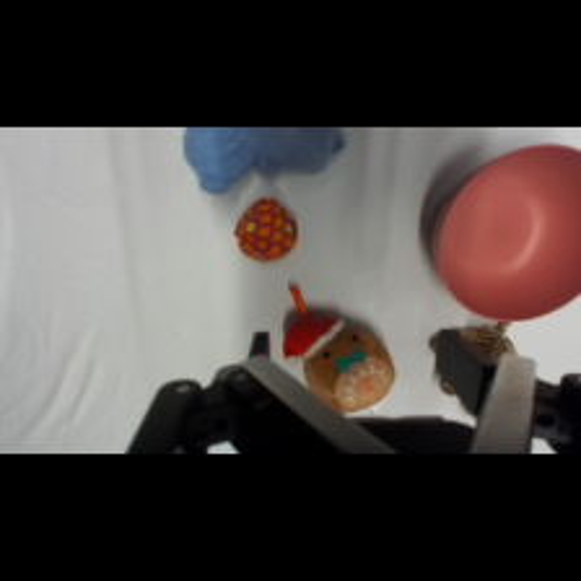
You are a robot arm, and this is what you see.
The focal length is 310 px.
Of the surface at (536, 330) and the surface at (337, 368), the surface at (536, 330) is lower.
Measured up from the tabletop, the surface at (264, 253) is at 5 cm.
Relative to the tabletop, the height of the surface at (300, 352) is 5 cm.
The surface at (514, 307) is 5 cm above the tabletop.
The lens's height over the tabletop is 38 cm.
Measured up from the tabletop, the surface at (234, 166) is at 6 cm.
